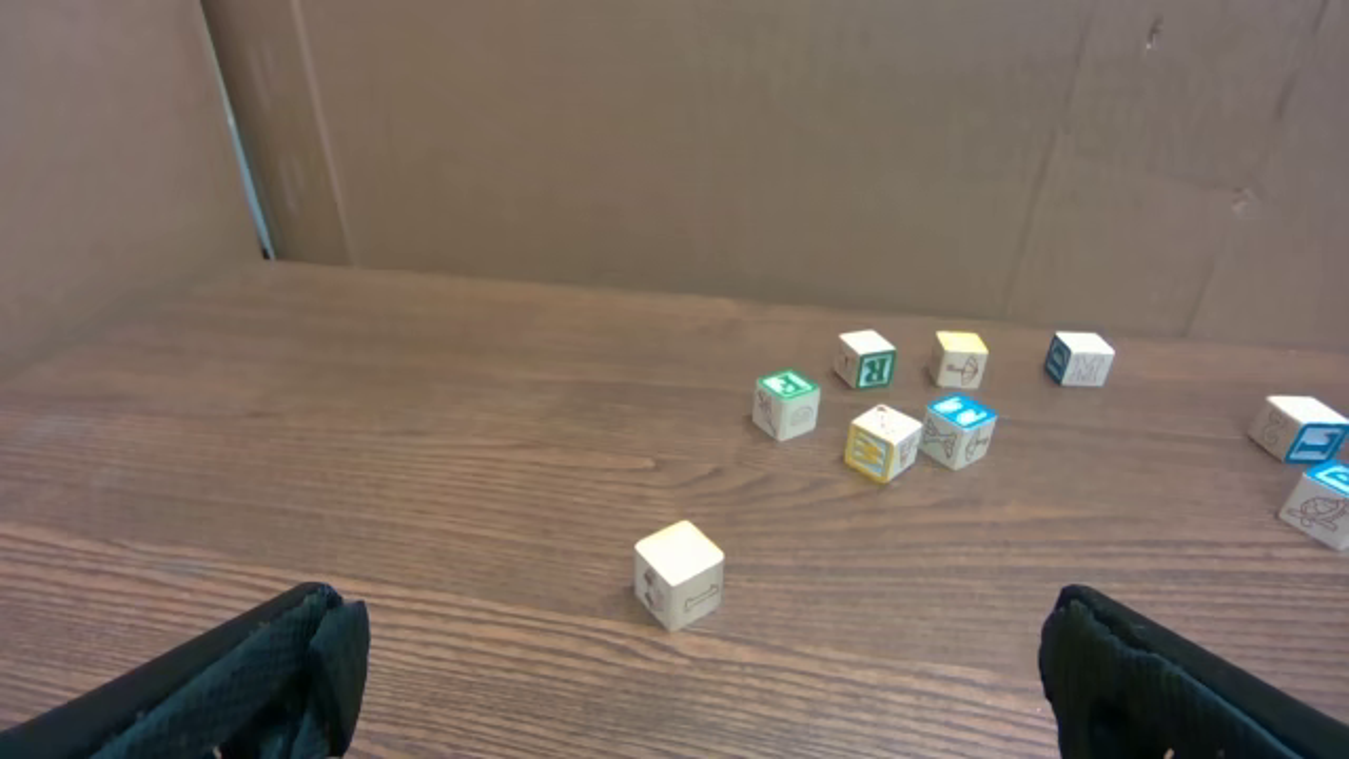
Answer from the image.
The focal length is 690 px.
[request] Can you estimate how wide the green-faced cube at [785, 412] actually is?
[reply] Approx. 4.0 centimetres
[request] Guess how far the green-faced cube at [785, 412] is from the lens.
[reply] Approx. 41.6 centimetres
